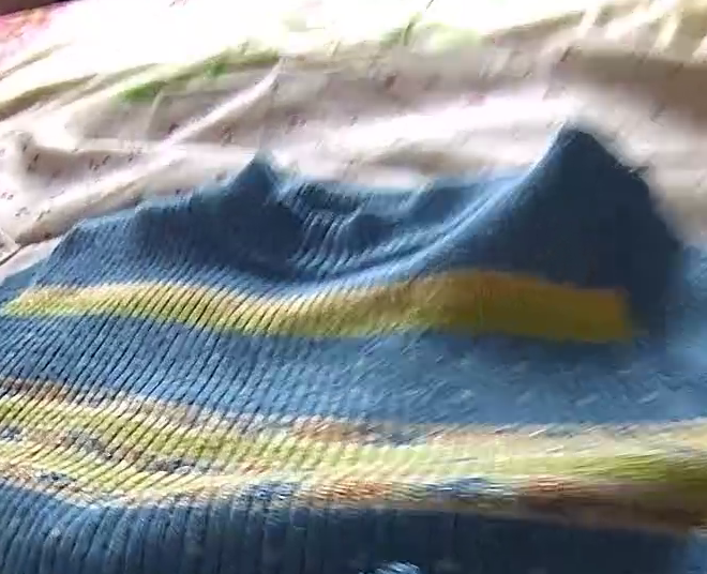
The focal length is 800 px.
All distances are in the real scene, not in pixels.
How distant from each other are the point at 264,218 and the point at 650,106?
22.3 cm

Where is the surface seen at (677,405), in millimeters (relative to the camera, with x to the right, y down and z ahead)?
(95, 31, 218)

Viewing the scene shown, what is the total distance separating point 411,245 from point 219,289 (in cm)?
8.1

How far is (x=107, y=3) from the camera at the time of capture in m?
1.127

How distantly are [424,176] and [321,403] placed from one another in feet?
0.509

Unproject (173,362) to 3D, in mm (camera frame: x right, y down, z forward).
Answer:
(-68, 28, 298)

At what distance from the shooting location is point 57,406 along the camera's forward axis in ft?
0.960

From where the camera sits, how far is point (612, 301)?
25.9cm

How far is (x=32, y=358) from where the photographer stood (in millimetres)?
313

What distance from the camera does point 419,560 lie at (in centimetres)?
17.9

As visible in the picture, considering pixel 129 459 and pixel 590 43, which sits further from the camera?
pixel 590 43

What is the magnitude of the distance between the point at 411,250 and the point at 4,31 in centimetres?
113.8

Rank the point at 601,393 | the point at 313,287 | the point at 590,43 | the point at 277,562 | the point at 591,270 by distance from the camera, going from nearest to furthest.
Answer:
the point at 277,562
the point at 601,393
the point at 591,270
the point at 313,287
the point at 590,43

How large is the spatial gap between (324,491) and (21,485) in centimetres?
11.3

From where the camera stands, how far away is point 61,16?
1.145 meters

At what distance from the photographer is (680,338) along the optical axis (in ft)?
0.808

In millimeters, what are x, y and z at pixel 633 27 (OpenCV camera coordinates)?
(186, -183, 499)

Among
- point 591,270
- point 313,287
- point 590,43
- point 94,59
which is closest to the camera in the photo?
point 591,270

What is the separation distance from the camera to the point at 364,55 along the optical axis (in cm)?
53.3

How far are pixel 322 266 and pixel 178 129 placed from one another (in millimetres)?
245

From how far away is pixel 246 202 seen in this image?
1.156ft

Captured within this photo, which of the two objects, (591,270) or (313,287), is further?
(313,287)

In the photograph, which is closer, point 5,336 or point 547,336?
point 547,336
